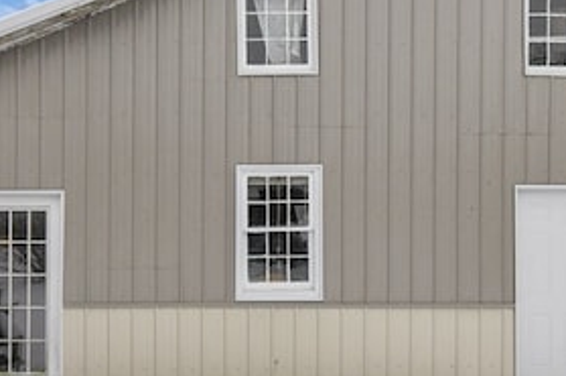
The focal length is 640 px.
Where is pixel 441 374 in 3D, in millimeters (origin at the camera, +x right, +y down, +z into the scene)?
(1542, 1836, 6461)

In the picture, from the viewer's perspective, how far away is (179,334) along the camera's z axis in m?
6.25

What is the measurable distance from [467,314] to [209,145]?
3048 millimetres

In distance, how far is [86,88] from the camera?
6.16m

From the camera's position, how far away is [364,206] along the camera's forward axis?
20.9 feet

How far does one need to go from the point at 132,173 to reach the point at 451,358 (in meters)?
3.64

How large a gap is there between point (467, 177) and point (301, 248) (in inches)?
71.1

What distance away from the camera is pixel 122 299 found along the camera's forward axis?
6.21 metres

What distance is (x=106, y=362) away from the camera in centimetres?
620

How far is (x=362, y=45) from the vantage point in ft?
21.0

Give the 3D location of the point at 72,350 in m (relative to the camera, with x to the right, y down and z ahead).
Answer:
(-2.09, 1.59, 6.17)

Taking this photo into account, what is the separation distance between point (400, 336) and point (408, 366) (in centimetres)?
31

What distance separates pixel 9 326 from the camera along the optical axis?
6227 millimetres

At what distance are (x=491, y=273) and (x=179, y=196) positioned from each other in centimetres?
319

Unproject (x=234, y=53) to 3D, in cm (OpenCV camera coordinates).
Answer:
(-50, -134, 629)

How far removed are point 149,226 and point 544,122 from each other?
13.4 feet

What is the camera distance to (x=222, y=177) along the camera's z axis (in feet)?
20.5

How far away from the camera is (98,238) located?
6.18 metres
